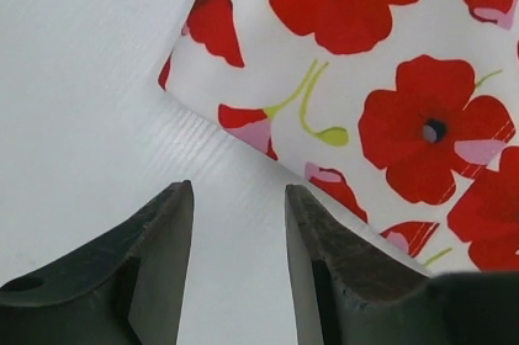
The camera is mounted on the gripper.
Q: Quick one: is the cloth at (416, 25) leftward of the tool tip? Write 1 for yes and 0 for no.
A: 0
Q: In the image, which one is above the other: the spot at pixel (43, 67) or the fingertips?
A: the spot at pixel (43, 67)
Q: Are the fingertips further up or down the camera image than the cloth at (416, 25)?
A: down
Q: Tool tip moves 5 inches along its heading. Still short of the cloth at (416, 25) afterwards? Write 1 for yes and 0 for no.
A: 0
